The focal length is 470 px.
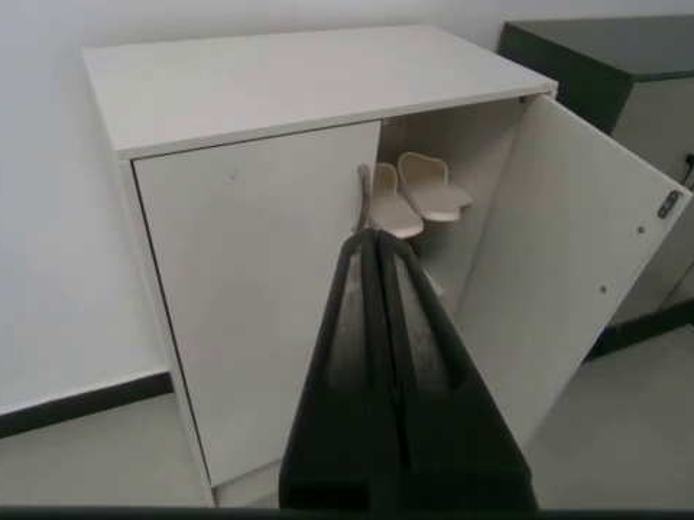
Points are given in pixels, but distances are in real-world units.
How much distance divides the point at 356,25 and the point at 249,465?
1.947 ft

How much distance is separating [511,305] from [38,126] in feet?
1.992

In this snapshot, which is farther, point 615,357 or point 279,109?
point 615,357

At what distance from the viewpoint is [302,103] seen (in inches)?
14.98

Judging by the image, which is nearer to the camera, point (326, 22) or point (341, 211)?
point (341, 211)

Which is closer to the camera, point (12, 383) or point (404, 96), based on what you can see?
point (404, 96)

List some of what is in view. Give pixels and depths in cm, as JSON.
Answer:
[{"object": "cream slippers", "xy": [418, 195], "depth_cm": 59.5}]

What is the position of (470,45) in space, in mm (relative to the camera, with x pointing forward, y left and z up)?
(558, -144, 252)

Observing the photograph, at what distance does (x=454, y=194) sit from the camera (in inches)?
24.54

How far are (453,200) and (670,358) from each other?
0.778 m

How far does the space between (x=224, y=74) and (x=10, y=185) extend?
1.031 feet

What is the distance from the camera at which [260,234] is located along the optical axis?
402mm

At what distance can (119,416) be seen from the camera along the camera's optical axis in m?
0.802

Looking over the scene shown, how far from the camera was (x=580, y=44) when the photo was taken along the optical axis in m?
0.607

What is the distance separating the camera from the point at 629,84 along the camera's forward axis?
533 millimetres

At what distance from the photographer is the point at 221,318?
434 mm

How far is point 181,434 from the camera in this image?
2.620 ft

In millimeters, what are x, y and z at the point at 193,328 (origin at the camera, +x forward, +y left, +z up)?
(422, 139, -62)
